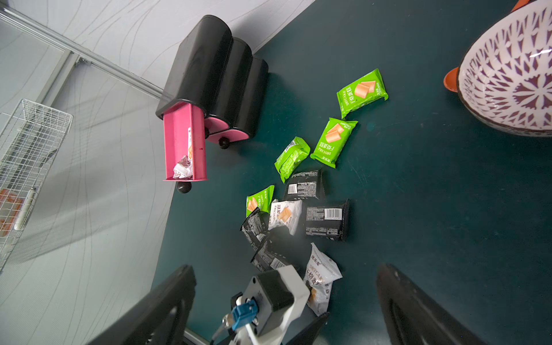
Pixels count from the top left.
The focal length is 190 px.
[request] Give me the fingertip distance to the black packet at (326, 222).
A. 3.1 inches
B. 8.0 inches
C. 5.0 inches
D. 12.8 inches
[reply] B
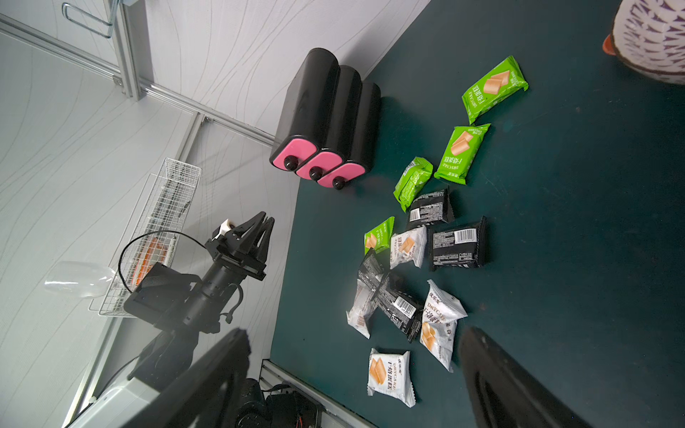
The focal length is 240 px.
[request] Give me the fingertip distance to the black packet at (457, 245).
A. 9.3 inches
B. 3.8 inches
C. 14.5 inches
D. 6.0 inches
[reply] A
